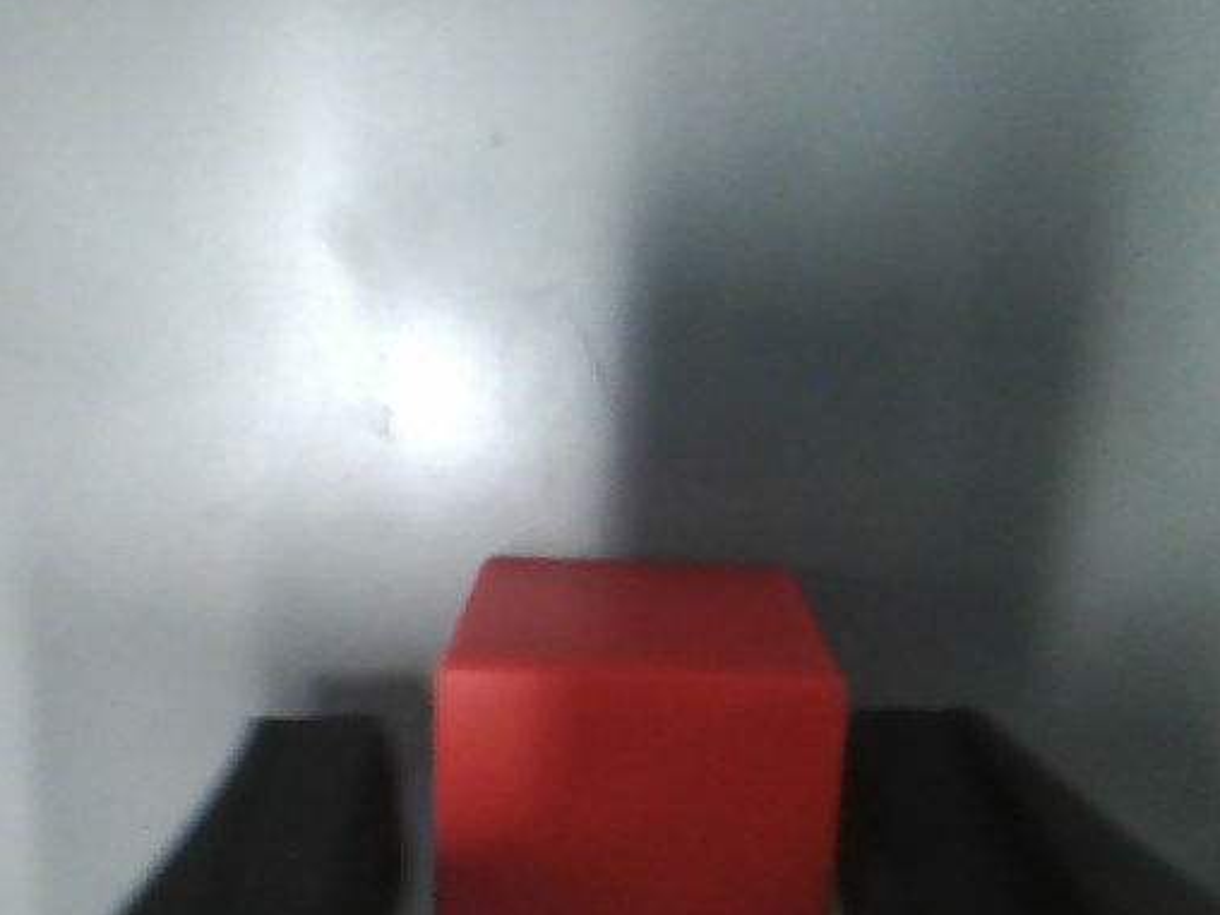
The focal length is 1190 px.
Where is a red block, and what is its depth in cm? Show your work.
Pixel: (640, 719)
Edges: (438, 795), (837, 810)
Size in pixels = √((837 − 438)² + (810 − 795)²) = 399 px
Actual size ≈ 3.6 cm
Distance = focal length × actual size / size in pixels = 1190 × 3.6 / 399 = 10.7 cm
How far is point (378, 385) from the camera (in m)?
0.141
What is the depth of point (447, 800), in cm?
11.0
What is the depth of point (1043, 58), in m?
0.131
